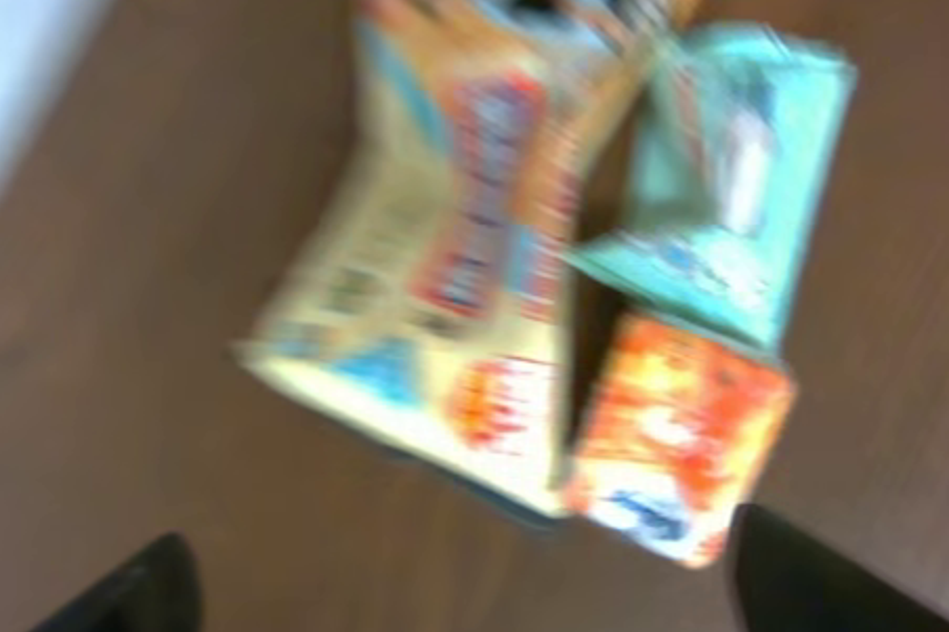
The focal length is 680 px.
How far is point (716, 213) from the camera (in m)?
0.234
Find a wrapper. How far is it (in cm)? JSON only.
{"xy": [414, 334], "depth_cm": 24.5}
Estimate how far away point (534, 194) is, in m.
0.229
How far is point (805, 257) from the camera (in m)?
0.255
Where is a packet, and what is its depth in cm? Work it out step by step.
Position in the image: (750, 89)
Opposite edges: (671, 311), (776, 37)
Size in pixels = √((776 - 671)² + (311 - 37)²) = 293 px
Physical size ≈ 11.0 cm
Depth = focal length · physical size / size in pixels = 680 · 11.0 / 293 = 25.5 cm
